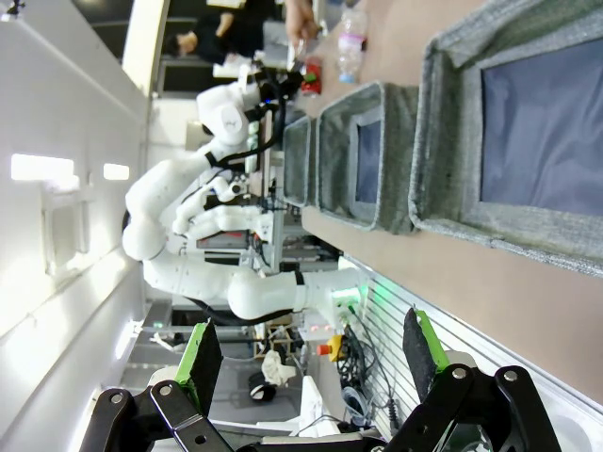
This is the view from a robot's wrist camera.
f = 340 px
Query: Estimate how far pixel (459,185) lies from pixel (576,358) in the physical scene.
Options: 0.24 m | 0.37 m | 0.58 m
Result: 0.24 m
Query: Estimate how far pixel (132,144) lies from pixel (290,130) in the physical scene.
Options: 3.36 m | 7.33 m | 2.28 m | 4.96 m
Result: 4.96 m
Query: Estimate how far pixel (225,243) lies from pixel (424,207) in the physical scene.
Options: 1.94 m | 0.67 m | 3.30 m | 1.14 m
Result: 3.30 m
Query: How far does pixel (459,185) lie from the point of view of this shot?
Options: 0.24 m | 0.10 m | 0.15 m | 0.38 m
Result: 0.38 m
